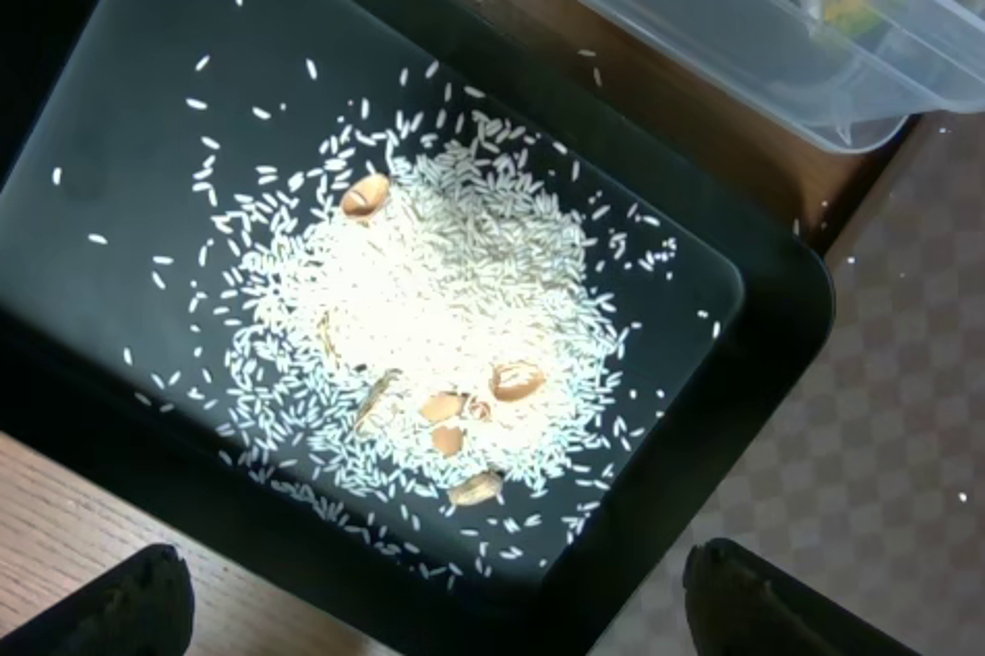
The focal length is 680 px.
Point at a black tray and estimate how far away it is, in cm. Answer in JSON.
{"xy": [7, 330], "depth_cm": 24.5}
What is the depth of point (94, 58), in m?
0.23
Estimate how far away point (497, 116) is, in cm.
23.2
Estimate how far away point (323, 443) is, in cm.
25.4
